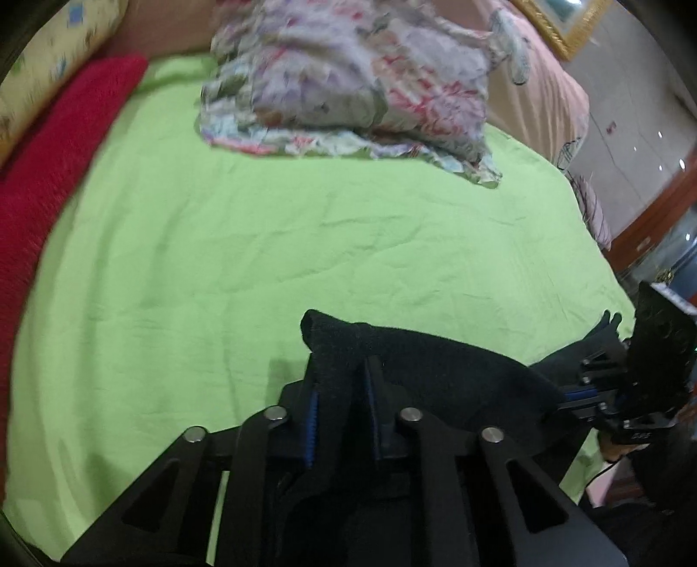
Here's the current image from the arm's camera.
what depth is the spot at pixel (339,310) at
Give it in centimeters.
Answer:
roughly 18.7 centimeters
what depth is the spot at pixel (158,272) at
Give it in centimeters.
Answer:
roughly 14.6 centimeters
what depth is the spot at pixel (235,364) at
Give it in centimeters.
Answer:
roughly 14.4 centimeters
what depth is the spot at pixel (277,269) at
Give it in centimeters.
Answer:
roughly 18.3 centimeters
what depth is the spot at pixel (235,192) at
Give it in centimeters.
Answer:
roughly 19.8 centimeters
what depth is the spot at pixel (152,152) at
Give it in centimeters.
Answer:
roughly 17.9 centimeters
